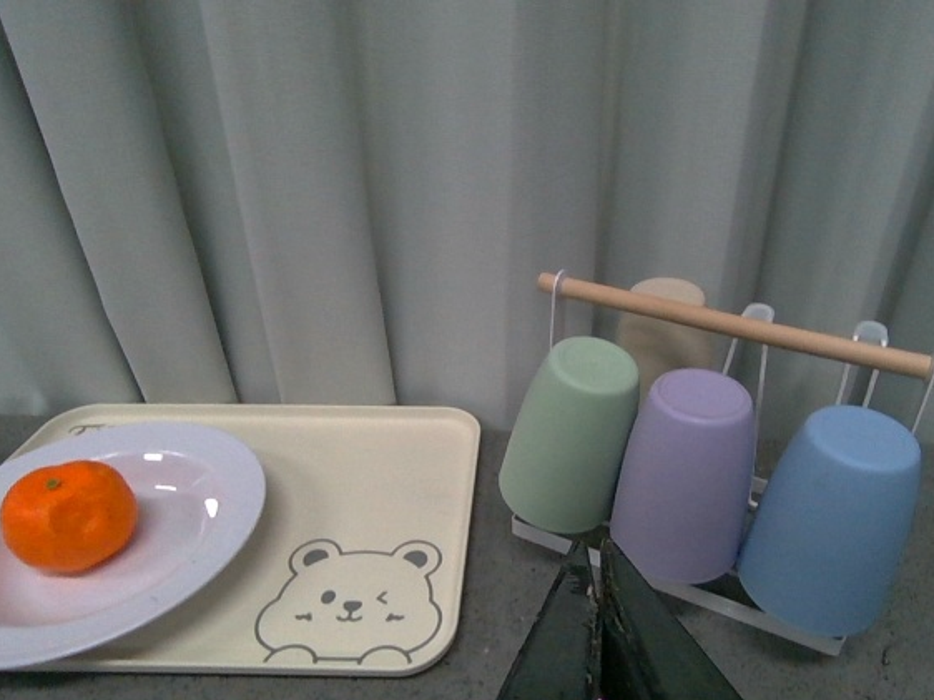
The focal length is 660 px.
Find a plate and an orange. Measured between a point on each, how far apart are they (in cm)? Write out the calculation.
Plate: pixel (198, 483), depth ≈ 51.7 cm
Orange: pixel (68, 514), depth ≈ 41.9 cm
Gap in the image plane ≈ 3.7 cm
Depth gap = 51.7 - 41.9 = 9.8 cm
Straight-line distance = √(gap in the image plane² + depth gap²) = √(3.7² + 9.8²) = 10.5 cm
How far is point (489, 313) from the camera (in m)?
0.540
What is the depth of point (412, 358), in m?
0.589
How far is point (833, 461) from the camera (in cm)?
30.7
